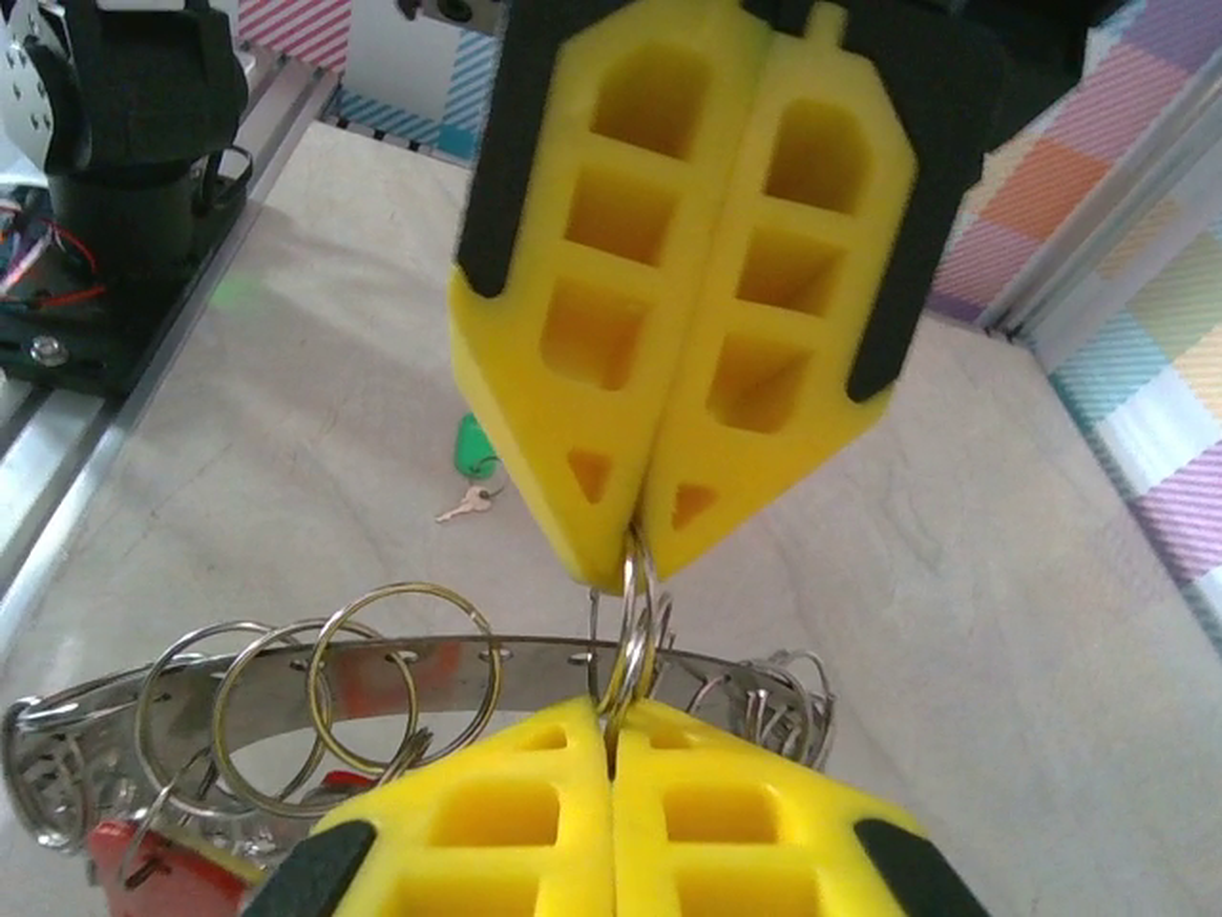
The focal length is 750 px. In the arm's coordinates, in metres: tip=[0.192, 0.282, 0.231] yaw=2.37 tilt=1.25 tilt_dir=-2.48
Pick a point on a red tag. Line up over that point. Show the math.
Red tag: at (115, 851)
Where the gripper would land: (614, 744)
Gap right in the image ≈ -0.063 m
Gap up in the image ≈ 0.003 m
Image right, in the arm's axes = (cos(yaw), sin(yaw)) = (cos(2.37), sin(2.37)) = (-0.717, 0.697)
Image up, in the arm's axes = (-sin(yaw), cos(yaw)) = (-0.697, -0.717)
Move = gap right * image right + gap up * image up = -0.063 * (-0.717, 0.697) + 0.003 * (-0.697, -0.717) = (0.043, -0.046) m
Goal = tip + move = (0.192, 0.282) + (0.043, -0.046) = (0.235, 0.236) m
Distance to move = sqrt(0.043^2 + (-0.046)^2) = 0.063 m
Already lined up (within 0.02 m)? 0.063 >= 0.02, so no
